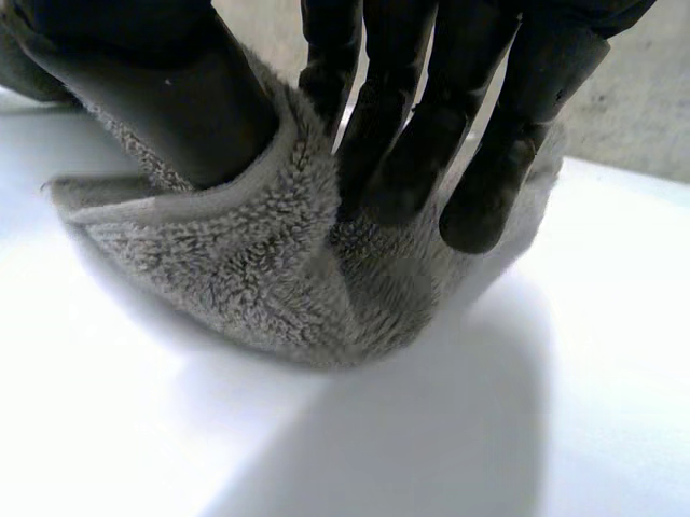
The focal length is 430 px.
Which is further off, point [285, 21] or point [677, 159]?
point [285, 21]

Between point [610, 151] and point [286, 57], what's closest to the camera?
point [610, 151]

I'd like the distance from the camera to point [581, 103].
~537 mm

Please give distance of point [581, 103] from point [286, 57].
~470 mm

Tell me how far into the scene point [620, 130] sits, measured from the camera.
~526 mm

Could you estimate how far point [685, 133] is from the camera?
~495 mm

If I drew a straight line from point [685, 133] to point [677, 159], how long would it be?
~31 mm

